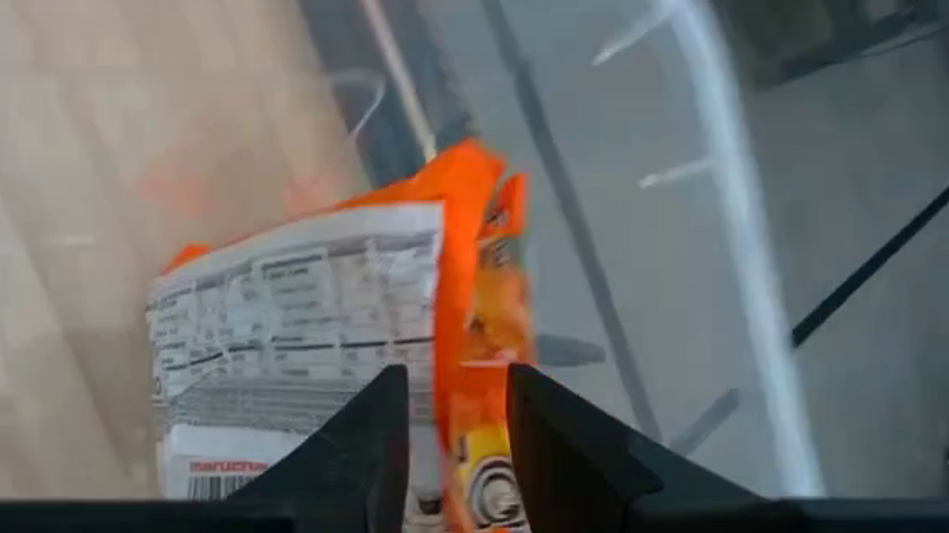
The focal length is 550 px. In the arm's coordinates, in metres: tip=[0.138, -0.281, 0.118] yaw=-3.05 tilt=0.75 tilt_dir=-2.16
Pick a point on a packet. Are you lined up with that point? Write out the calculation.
Packet: at (376, 284)
Spot straight below the gripper: (437, 386)
Error right in the image ~ -0.010 m
Error up in the image ~ 0.023 m
Image right, in the arm's axes = (cos(yaw), sin(yaw)) = (cos(-3.05), sin(-3.05)) = (-0.996, -0.091)
Image up, in the arm's axes = (-sin(yaw), cos(yaw)) = (0.091, -0.996)
Move = error right * image right + error up * image up = -0.010 * (-0.996, -0.091) + 0.023 * (0.091, -0.996) = (0.012, -0.022) m
Target = tip + move = (0.138, -0.281) + (0.012, -0.022) = (0.150, -0.303) m
Length of the move = sqrt(0.012**2 + (-0.022)**2) = 0.025 m
Lined up (within 0.02 m)? 0.025 >= 0.02, so no
